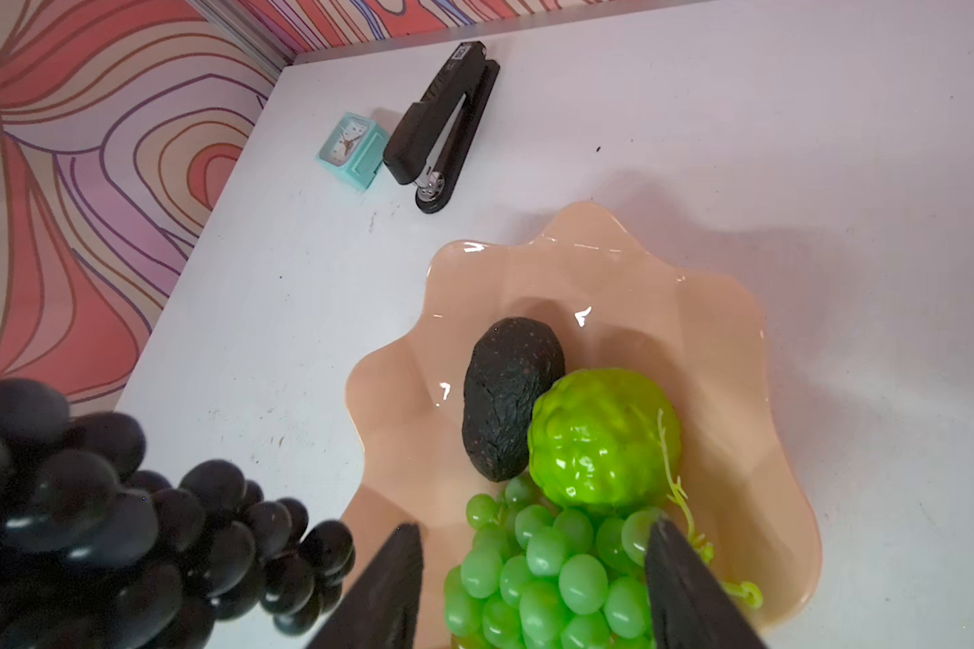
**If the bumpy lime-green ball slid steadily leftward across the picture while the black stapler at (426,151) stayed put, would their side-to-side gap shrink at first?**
Yes

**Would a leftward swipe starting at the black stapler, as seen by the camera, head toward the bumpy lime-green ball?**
No

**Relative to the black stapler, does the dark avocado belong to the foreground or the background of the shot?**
The foreground

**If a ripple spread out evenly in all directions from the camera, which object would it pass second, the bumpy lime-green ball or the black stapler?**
The black stapler

